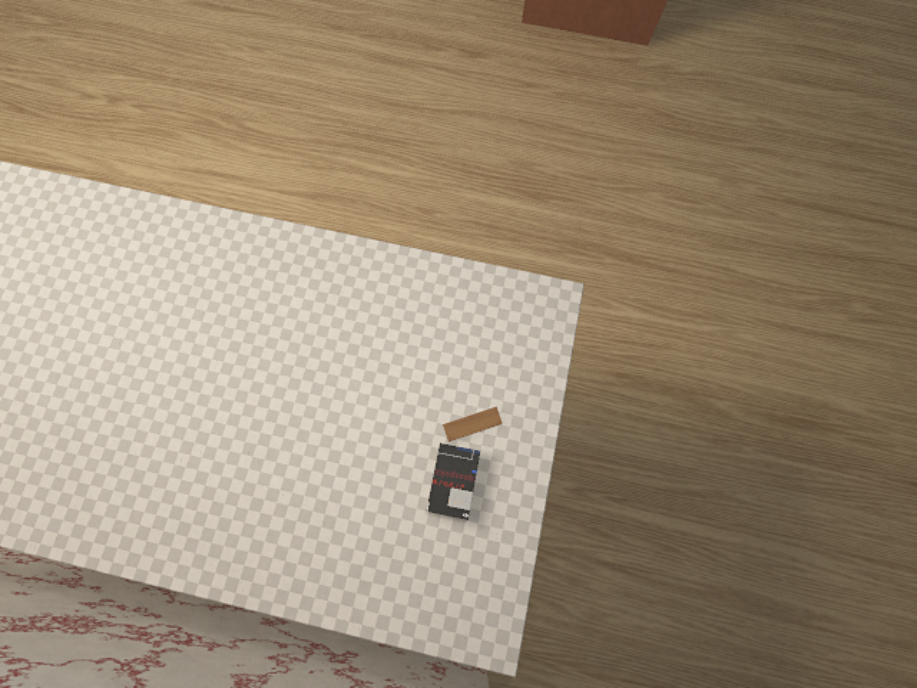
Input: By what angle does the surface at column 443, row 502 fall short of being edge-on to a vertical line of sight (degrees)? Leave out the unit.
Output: 90
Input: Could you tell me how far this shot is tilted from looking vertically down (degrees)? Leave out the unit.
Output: 15
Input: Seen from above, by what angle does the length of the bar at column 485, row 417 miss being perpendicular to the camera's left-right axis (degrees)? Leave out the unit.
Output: 71
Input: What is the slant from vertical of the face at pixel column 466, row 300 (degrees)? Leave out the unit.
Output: 90
